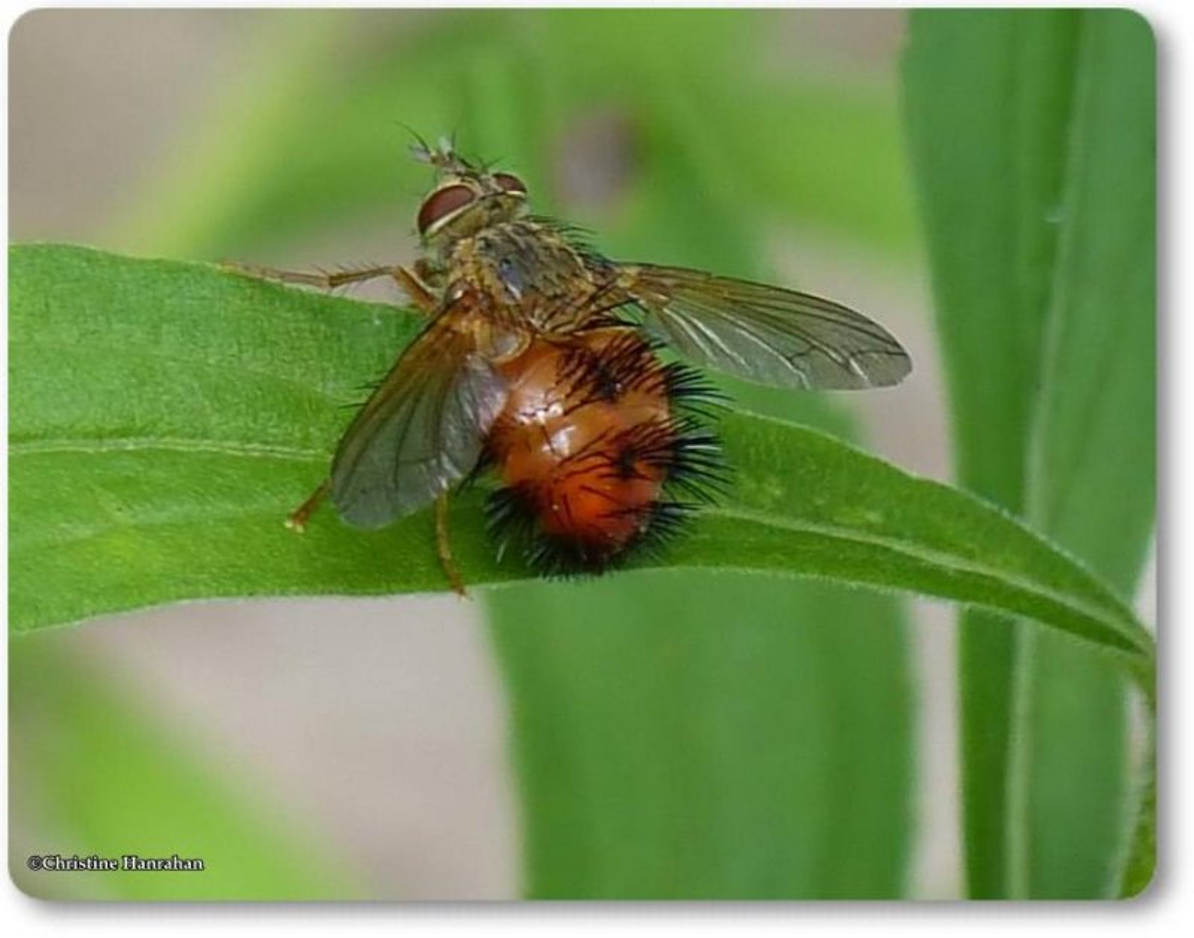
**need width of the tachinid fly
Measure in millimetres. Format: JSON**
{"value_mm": 14}

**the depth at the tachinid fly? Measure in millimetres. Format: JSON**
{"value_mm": 67}

